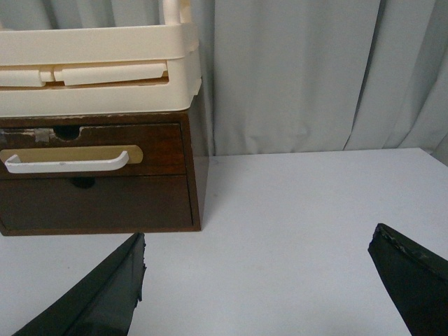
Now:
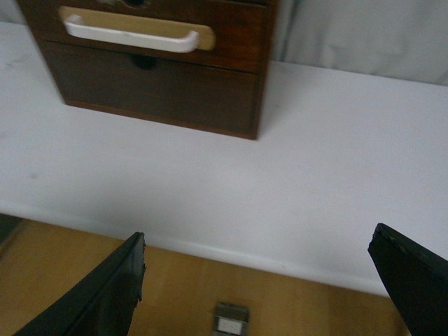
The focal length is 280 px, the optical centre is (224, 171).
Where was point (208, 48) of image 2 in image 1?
[137, 162]
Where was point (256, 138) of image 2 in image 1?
[200, 229]
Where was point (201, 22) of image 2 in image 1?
[128, 143]
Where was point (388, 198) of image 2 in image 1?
[329, 257]
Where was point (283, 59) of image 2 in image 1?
[215, 154]
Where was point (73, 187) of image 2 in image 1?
[11, 325]
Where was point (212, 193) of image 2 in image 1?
[165, 293]
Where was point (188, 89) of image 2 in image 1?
[128, 198]
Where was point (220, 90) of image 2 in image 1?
[157, 194]
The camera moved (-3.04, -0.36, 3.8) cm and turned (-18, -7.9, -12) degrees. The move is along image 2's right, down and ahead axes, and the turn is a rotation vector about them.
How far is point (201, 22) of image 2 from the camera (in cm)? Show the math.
In image 1: (128, 143)
Lens distortion: small
Corrected for the turn = (128, 143) rotated by (18, 7.9, 12) degrees = (180, 34)
Disparity in x = 180 − 201 = -21 px
Pixels from centre = 180 − 224 = -44 px
Depth = (focal length × move right − pixels from centre × move ahead) / disparity = (280 × (-3.04) − (-44) × 3.8) / (-21) = (-851.2 − (-167.2)) / (-21) = -684 / (-21) = 32.6 cm
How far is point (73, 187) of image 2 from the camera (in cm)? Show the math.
In image 1: (11, 325)
Lens distortion: small
Corrected for the turn = (11, 325) rotated by (18, 7.9, 12) degrees = (67, 182)
Disparity in x = 67 − 73 = -6 px, too small to triangulate
Depth by eye ≈ 38.5 cm
